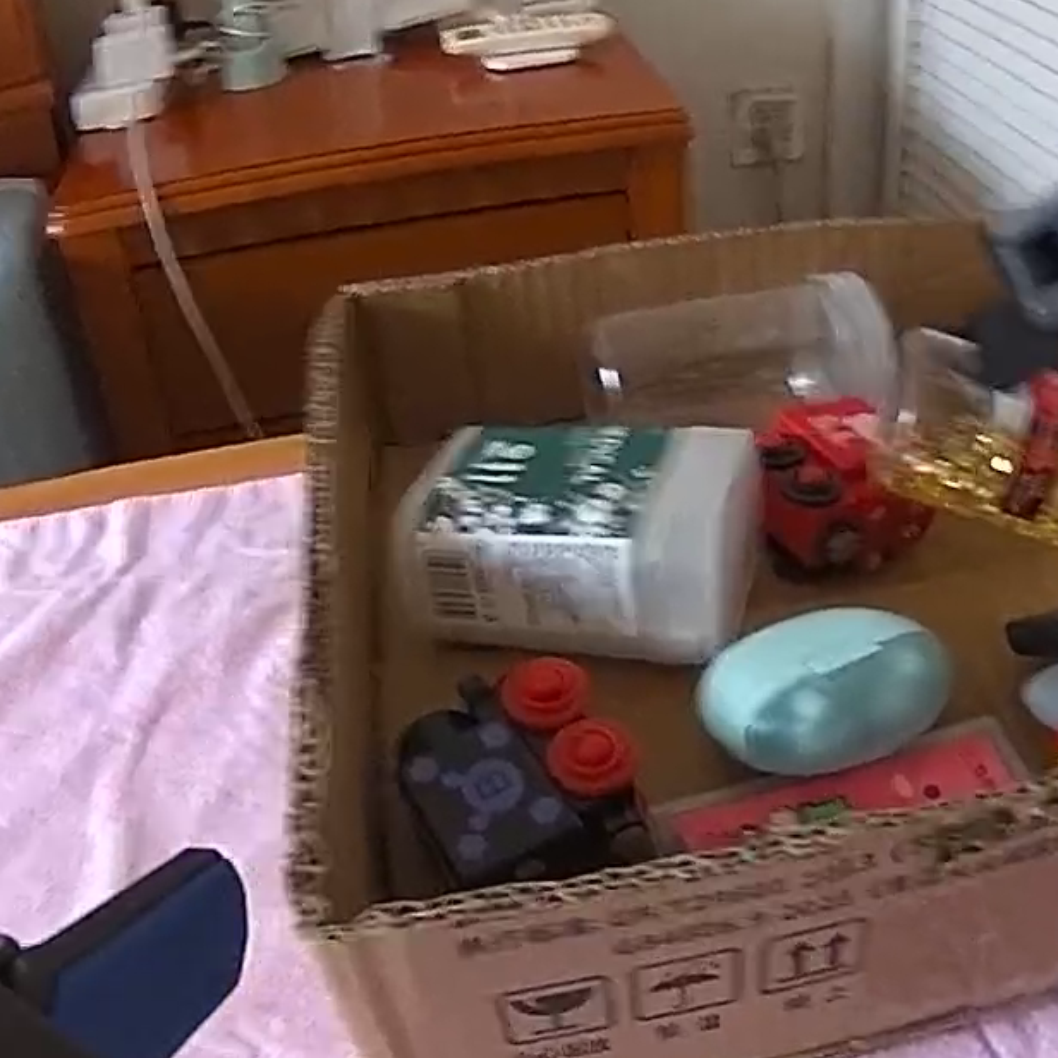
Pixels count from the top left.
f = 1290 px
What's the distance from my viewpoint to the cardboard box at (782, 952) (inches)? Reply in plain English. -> Seen from the camera, the cardboard box at (782, 952) lies at a depth of 8.8 inches.
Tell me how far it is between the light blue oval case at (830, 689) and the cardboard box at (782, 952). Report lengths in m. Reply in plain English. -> The actual distance between the light blue oval case at (830, 689) and the cardboard box at (782, 952) is close to 0.073 metres.
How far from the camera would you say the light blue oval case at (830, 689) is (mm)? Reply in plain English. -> From where the picture was taken, the light blue oval case at (830, 689) is about 282 millimetres away.
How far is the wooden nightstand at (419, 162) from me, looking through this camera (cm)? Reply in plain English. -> The camera sees the wooden nightstand at (419, 162) at a depth of 87.4 centimetres.
